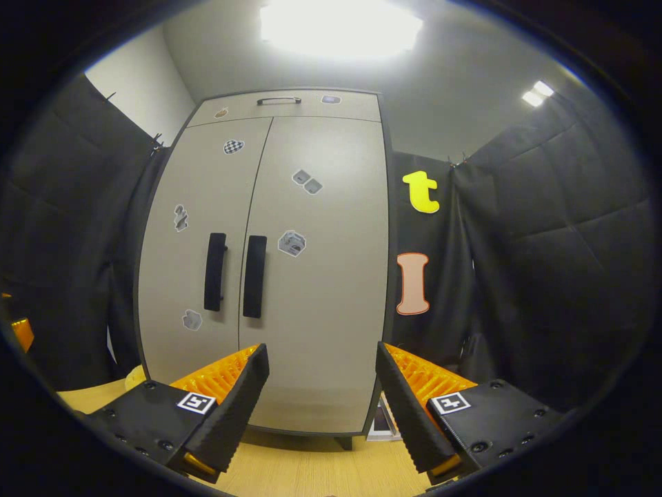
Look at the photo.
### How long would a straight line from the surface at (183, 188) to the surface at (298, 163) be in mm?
259 mm

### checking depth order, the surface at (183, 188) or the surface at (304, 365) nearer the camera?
the surface at (304, 365)

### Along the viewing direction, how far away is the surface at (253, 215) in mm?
377 mm

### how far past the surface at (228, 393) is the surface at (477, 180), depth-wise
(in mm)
730 mm

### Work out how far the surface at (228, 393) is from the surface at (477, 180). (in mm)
1113 mm

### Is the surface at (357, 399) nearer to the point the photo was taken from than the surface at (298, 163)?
yes

